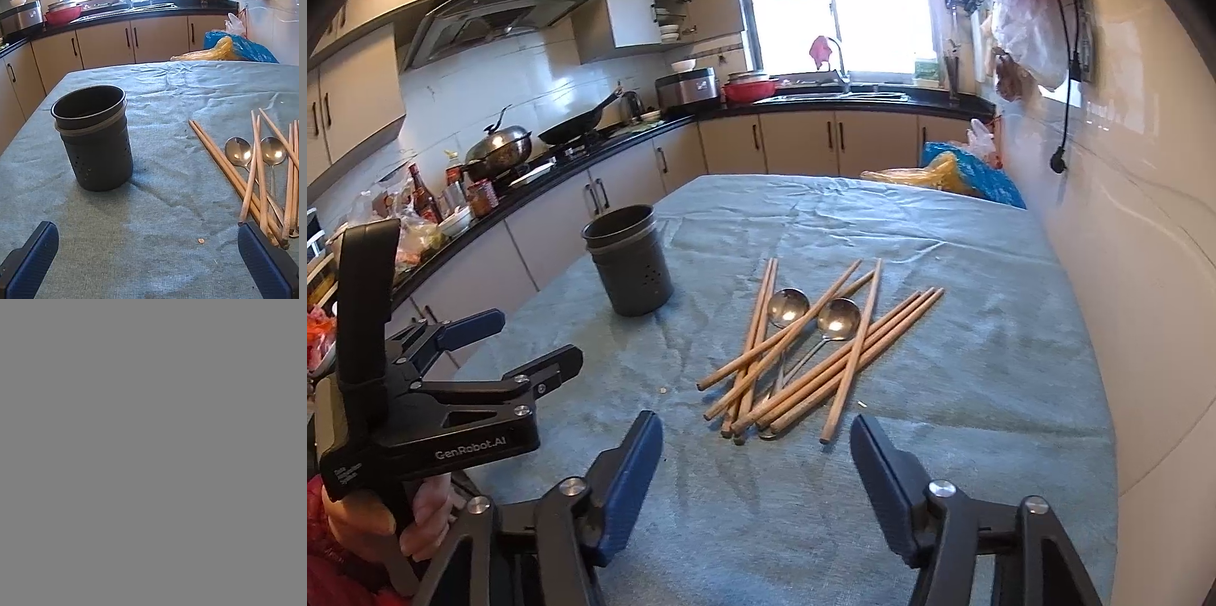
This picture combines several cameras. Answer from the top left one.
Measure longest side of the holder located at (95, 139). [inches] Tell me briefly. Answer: I'd guess 5 in.
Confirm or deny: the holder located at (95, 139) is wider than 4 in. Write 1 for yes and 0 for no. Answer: 0
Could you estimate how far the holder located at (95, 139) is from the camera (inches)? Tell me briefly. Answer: It's roughly 9 in from the lens.
